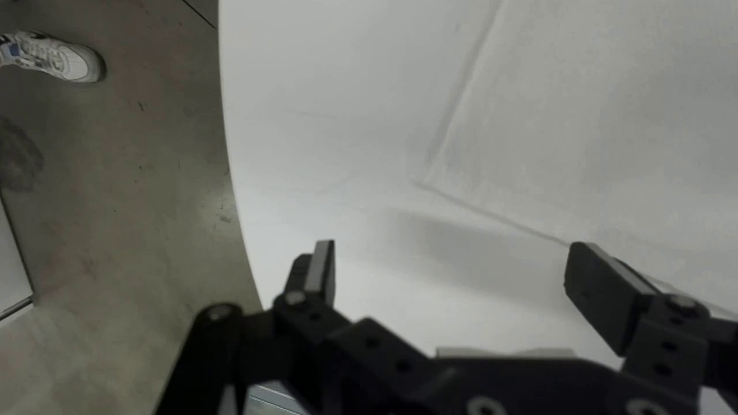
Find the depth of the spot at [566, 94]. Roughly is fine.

Approximately 17 centimetres.

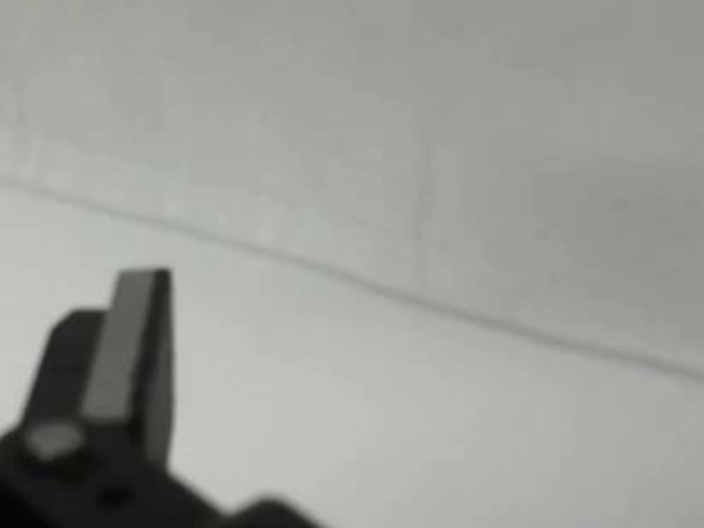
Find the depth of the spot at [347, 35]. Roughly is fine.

Approximately 29 centimetres.

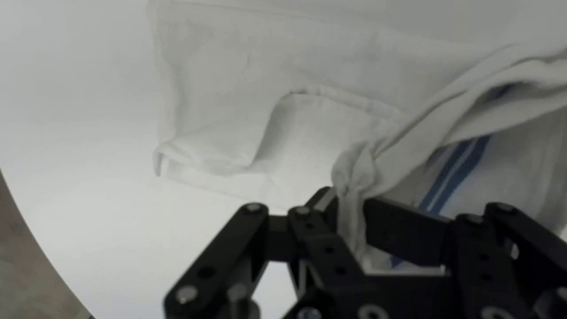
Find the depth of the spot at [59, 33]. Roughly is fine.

Approximately 27 centimetres.

